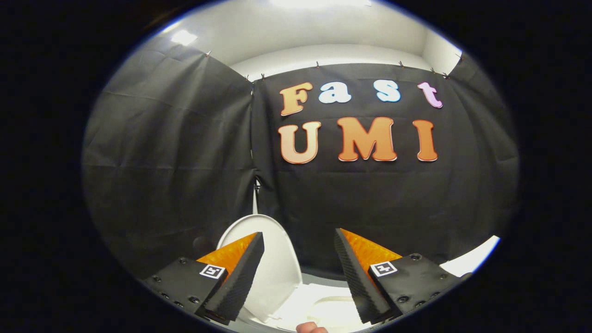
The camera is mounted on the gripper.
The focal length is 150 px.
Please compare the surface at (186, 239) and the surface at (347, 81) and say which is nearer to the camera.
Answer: the surface at (186, 239)
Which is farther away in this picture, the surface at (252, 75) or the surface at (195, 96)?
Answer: the surface at (252, 75)
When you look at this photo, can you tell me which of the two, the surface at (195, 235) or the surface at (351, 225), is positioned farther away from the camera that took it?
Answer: the surface at (351, 225)
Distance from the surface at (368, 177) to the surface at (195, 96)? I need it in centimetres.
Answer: ~138.0 cm
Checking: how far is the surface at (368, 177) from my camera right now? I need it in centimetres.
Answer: ~94.3 cm
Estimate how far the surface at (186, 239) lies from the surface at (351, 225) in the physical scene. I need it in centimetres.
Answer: ~113.7 cm
